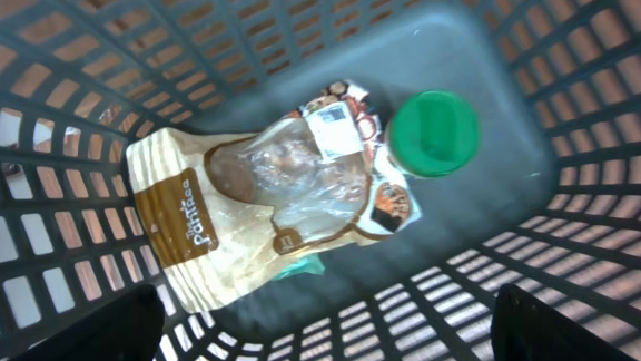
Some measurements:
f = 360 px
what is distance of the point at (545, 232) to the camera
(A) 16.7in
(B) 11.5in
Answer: B
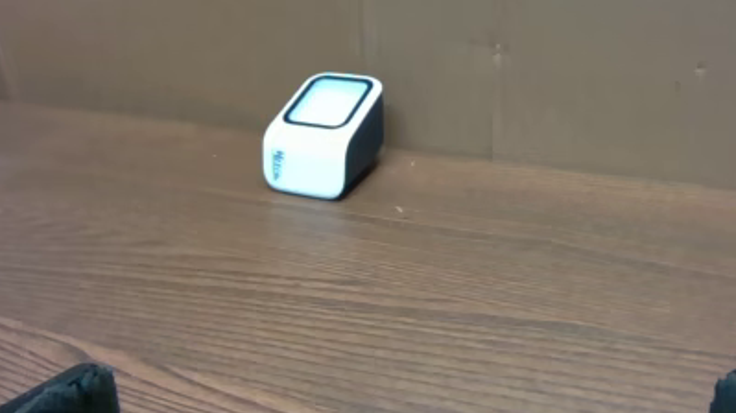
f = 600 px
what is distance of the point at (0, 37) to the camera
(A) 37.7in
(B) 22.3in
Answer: A
